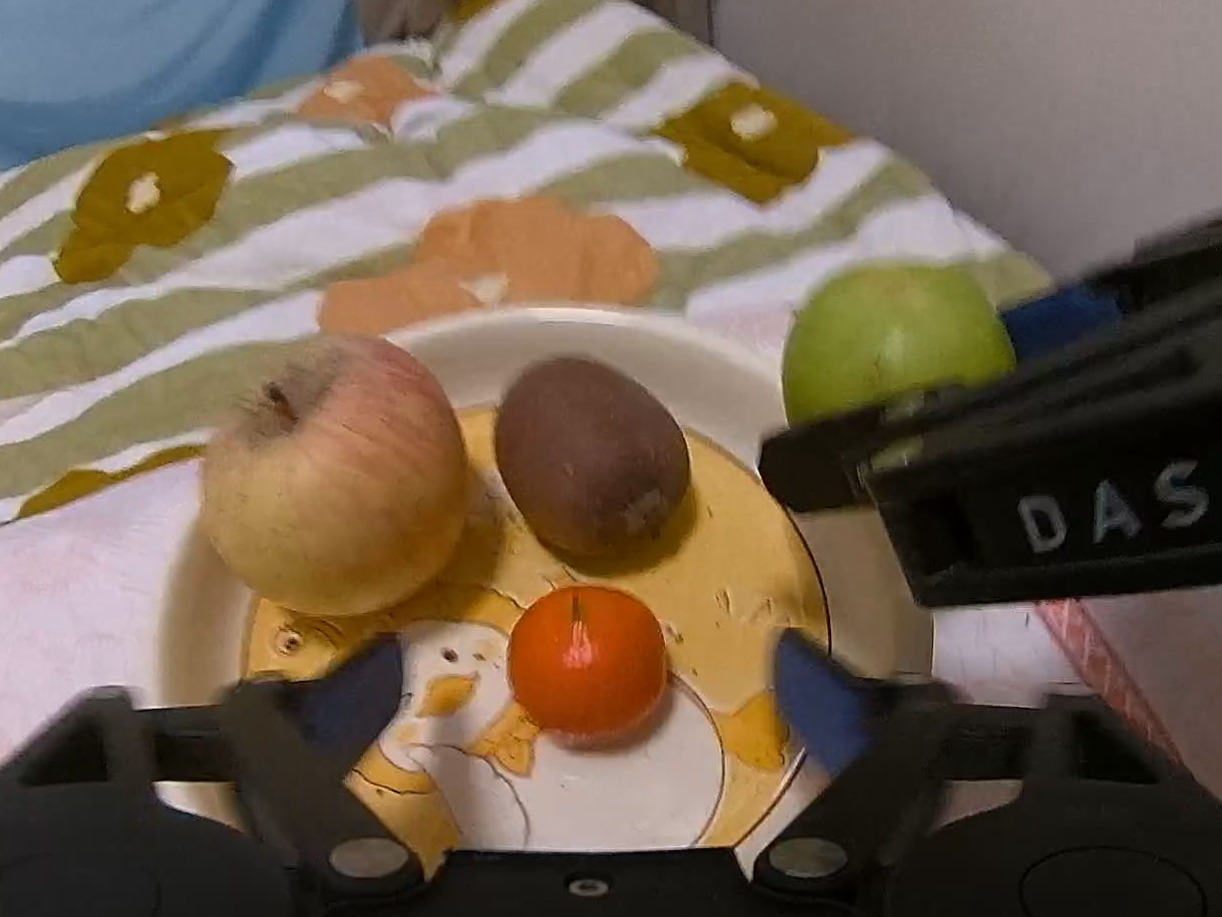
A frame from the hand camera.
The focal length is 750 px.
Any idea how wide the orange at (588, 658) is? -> 3.6 centimeters.
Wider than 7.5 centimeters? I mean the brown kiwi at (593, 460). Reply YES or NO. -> NO.
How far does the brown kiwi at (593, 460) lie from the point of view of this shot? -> 18.9 centimeters.
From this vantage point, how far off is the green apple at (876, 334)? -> 12.9 centimeters.
